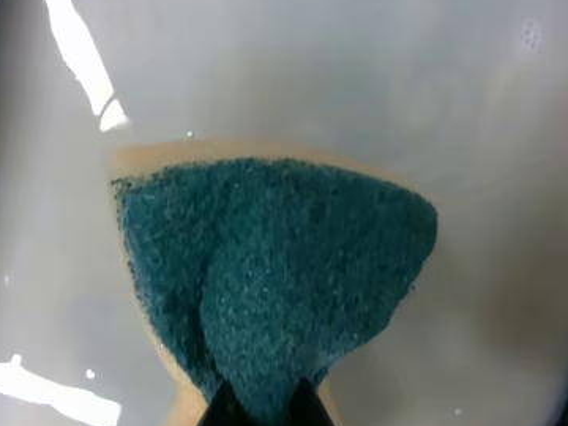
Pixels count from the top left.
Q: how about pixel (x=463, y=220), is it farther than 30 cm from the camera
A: no
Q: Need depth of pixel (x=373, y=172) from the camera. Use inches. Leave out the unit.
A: 5.2
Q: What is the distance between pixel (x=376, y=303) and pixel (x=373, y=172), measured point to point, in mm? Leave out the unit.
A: 38
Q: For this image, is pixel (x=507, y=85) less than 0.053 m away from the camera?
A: no
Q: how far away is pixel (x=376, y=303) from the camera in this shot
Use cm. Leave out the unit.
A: 10.7
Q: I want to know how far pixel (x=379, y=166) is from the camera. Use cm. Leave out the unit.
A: 13.1
